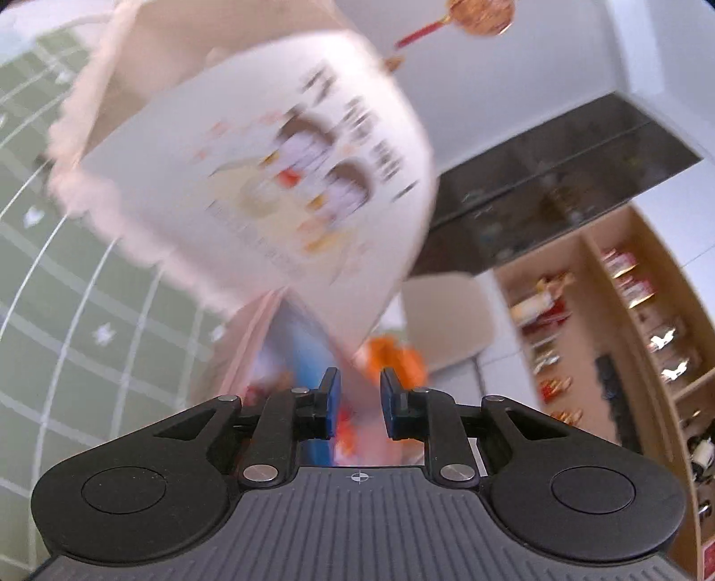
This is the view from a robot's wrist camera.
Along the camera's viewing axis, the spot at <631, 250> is 122 cm out.
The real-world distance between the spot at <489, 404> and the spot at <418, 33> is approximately 185 cm.
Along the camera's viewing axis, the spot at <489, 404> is 9 cm out.
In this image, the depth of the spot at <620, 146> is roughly 126 cm.
